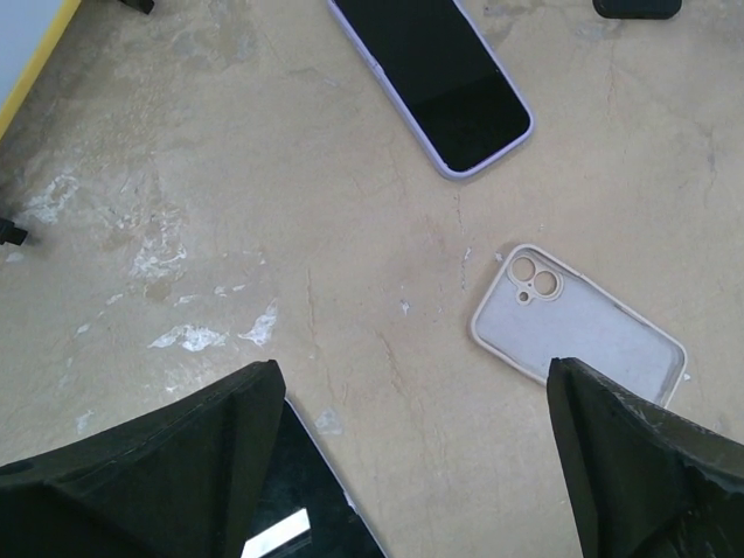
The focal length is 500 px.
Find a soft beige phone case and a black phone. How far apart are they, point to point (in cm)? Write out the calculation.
Soft beige phone case: pixel (547, 315), depth ≈ 33.8 cm
Black phone: pixel (426, 53), depth ≈ 32.3 cm
Offset in the image plane ≈ 18.8 cm
Depth offset = 33.8 - 32.3 = 1.5 cm
Total distance = √(offset in the image plane² + depth offset²) = √(18.8² + 1.5²) = 18.9 cm
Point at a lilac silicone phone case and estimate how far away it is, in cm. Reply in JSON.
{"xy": [474, 169], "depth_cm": 32.4}
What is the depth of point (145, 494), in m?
0.082
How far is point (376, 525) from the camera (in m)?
0.306
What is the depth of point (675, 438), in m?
0.087
